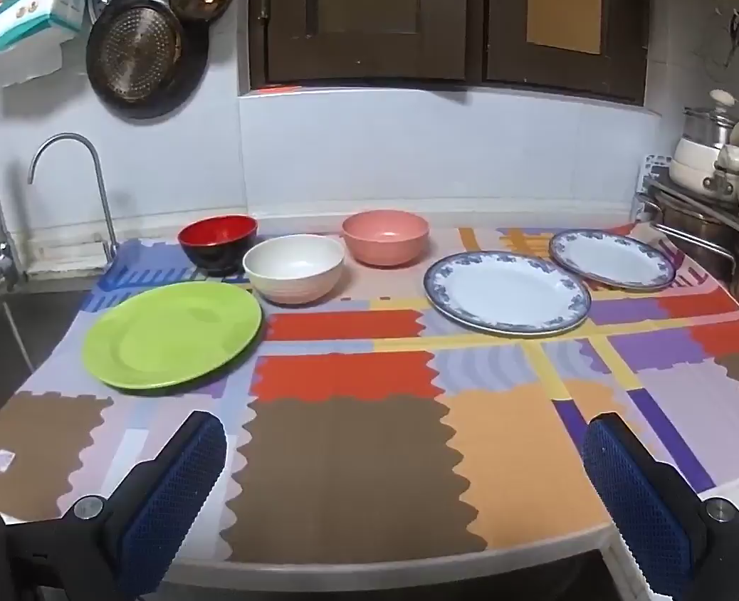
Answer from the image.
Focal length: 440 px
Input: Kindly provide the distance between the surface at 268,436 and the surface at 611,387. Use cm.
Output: 31.1
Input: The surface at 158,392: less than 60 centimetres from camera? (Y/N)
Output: Y
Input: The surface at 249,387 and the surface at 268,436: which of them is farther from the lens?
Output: surface at 249,387
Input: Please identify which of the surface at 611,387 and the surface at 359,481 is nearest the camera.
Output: surface at 359,481
